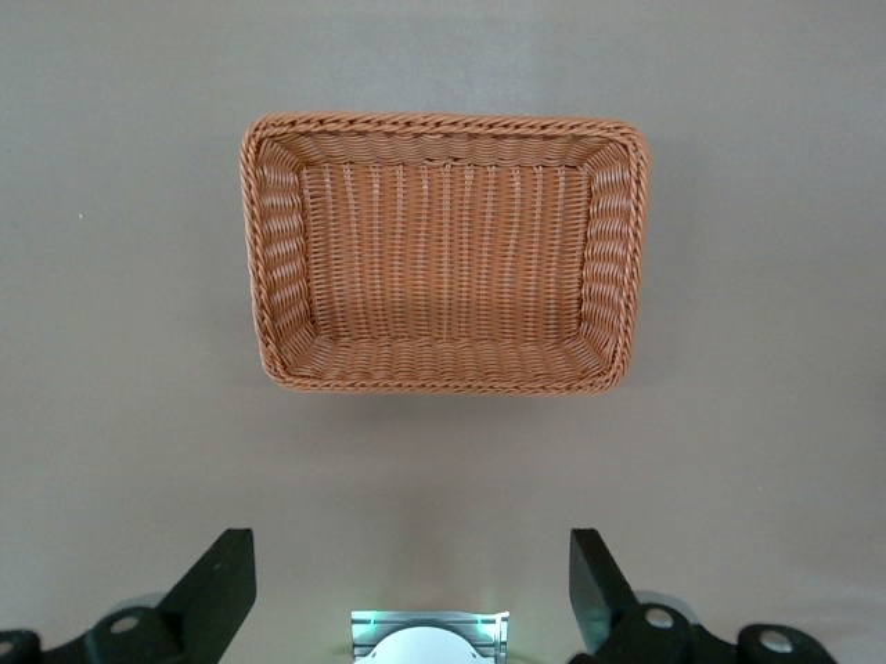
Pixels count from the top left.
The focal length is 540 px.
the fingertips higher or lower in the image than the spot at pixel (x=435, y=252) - Lower
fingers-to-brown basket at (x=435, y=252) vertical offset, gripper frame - Up by 11cm
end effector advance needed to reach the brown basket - 37cm
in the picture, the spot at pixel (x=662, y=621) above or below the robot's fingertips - Below
